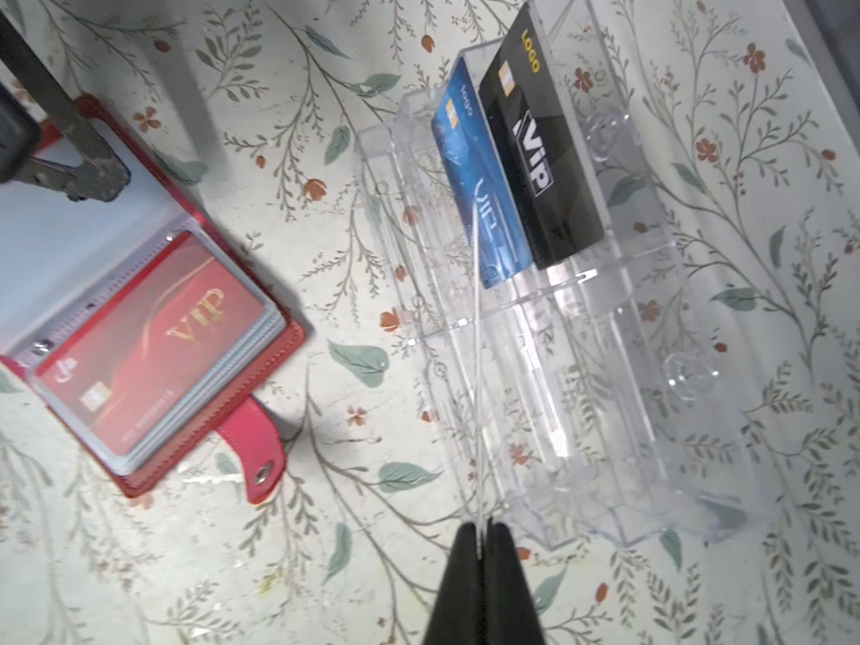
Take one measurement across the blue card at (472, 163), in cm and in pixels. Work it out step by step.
Real span ≈ 8.5 cm
Edge pixels: (448, 84), (509, 278)
Span in pixels = √((509 - 448)² + (278 - 84)²) = 203 px
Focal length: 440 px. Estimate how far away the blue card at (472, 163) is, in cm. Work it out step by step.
Distance = focal length × real span / span in pixels = 440 × 8.5 / 203 = 18.4 cm
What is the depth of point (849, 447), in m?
0.283
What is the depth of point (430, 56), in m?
0.259
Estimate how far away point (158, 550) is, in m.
0.209
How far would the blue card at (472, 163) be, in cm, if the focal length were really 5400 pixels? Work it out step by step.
Distance = focal length × real span / span in pixels = 5400 × 8.5 / 203 = 226.1 cm
